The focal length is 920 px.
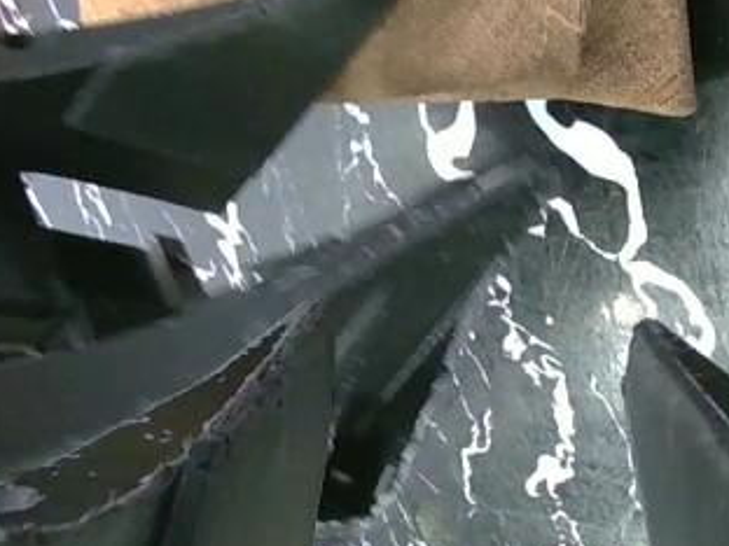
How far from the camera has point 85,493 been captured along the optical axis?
0.082m

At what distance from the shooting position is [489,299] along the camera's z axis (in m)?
0.261

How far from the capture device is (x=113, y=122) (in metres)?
0.204

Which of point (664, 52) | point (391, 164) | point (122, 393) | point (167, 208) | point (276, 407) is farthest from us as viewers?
point (167, 208)

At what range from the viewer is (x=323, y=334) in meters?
0.145

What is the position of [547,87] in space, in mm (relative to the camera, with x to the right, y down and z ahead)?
(39, -39, 188)

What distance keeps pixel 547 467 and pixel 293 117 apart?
0.129 meters

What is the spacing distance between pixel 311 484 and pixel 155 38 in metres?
0.107

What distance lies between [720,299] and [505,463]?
0.343ft

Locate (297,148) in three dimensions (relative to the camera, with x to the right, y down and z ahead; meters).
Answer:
(-0.021, -0.040, 0.297)

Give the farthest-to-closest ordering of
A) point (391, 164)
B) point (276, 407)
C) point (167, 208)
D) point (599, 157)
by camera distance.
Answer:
point (167, 208) > point (391, 164) > point (599, 157) > point (276, 407)

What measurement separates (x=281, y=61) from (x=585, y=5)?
76mm

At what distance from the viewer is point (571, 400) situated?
254 millimetres

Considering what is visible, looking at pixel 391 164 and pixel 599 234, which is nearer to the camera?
pixel 599 234

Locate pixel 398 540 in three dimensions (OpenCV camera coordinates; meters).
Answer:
(0.014, 0.100, 0.351)

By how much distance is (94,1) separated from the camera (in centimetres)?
30.8

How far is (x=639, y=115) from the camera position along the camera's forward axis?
20.0 cm

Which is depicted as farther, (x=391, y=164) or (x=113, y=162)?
(x=391, y=164)

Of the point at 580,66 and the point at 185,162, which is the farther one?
the point at 185,162

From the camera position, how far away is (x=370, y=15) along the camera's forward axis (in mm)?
210

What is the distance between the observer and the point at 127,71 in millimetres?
196

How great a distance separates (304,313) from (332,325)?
1.8cm

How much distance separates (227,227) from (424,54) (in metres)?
0.156
